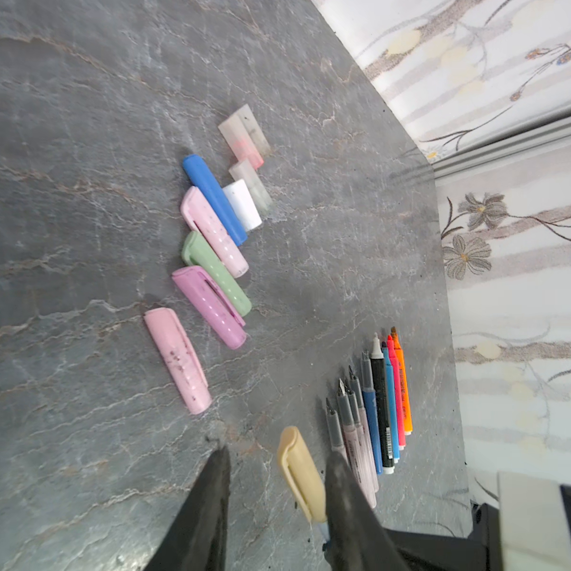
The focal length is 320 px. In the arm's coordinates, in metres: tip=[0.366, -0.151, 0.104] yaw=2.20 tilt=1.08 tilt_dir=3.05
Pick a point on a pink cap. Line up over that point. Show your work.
Pink cap: at (162, 322)
Spot straight below the gripper: (130, 431)
Error right in the picture ≈ 0.005 m
Error up in the picture ≈ 0.046 m
Picture right, in the arm's axes = (cos(yaw), sin(yaw)) = (cos(2.20), sin(2.20)) = (-0.589, 0.808)
Picture up, in the arm's axes = (-sin(yaw), cos(yaw)) = (-0.808, -0.589)
Move = error right × picture right + error up × picture up = 0.005 × (-0.589, 0.808) + 0.046 × (-0.808, -0.589) = (-0.040, -0.023) m
Goal = tip + move = (0.366, -0.151) + (-0.040, -0.023) = (0.326, -0.174) m
Distance to move = √((-0.040)² + (-0.023)²) = 0.046 m
Lined up already (within 0.02 m)? 0.046 ≥ 0.02, so no
